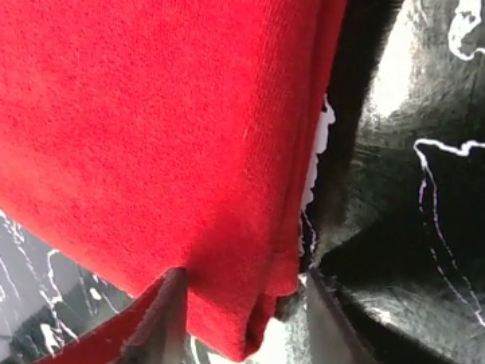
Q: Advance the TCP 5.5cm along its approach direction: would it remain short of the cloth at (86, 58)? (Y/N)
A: N
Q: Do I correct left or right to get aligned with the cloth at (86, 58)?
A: left
